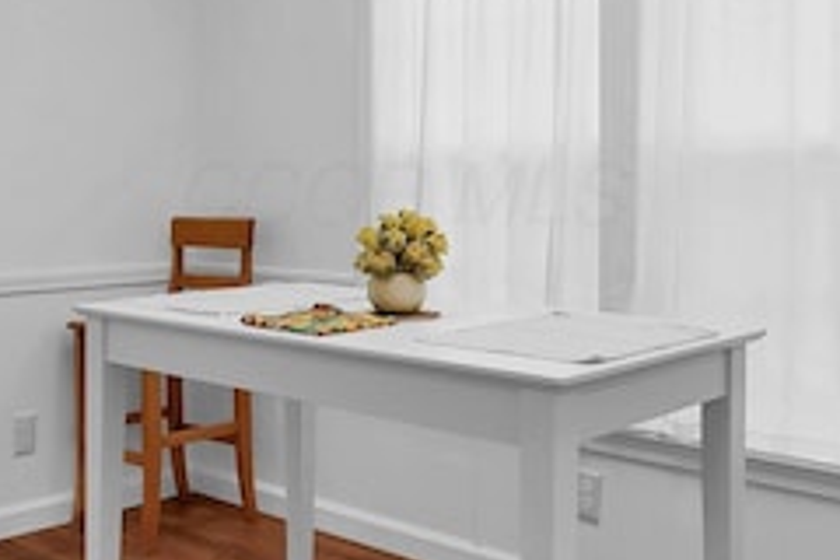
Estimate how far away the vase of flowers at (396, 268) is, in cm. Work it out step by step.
Endpoints: (401, 207), (401, 316)
True span ≈ 23.4 cm
Span in pixels = 316 − 207 = 109 px
Focal length ≈ 1100 px
Distance = focal length × true span ÷ span in pixels = 1100 × 23.4 ÷ 109 = 236.1 cm
